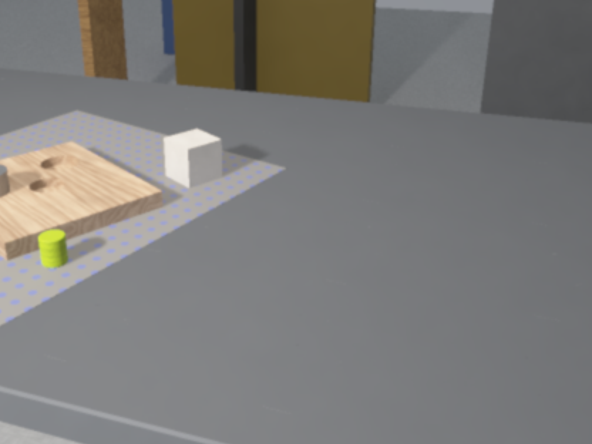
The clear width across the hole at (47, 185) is 3 cm.
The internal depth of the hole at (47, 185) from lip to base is 1 cm.
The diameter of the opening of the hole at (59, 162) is 4 cm.
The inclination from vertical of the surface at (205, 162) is 0°.
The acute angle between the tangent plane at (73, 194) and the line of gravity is 90°.
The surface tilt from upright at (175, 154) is 0°.
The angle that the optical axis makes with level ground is 27°.
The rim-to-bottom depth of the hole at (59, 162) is 1 cm.
